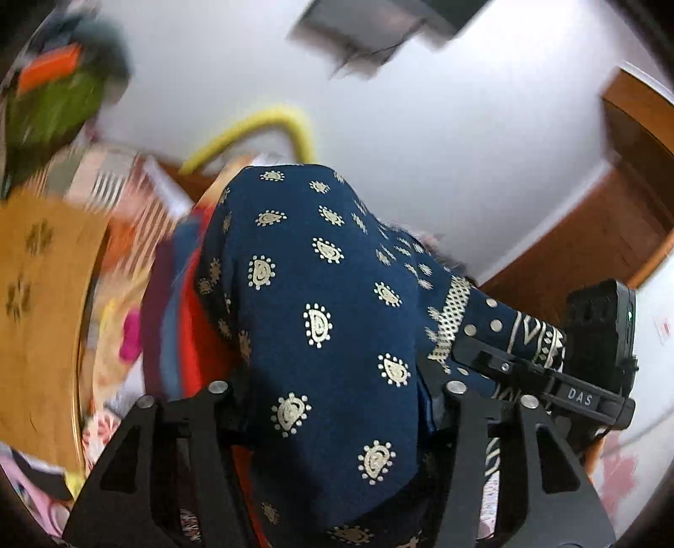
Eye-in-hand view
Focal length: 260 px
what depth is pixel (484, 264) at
The depth is 2.13 metres.
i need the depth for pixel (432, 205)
That's 1.54 metres.
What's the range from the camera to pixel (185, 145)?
About 1.02 metres from the camera.
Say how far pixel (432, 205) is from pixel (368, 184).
About 0.47 metres apart.
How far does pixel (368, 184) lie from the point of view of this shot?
Roughly 1.38 metres from the viewpoint.
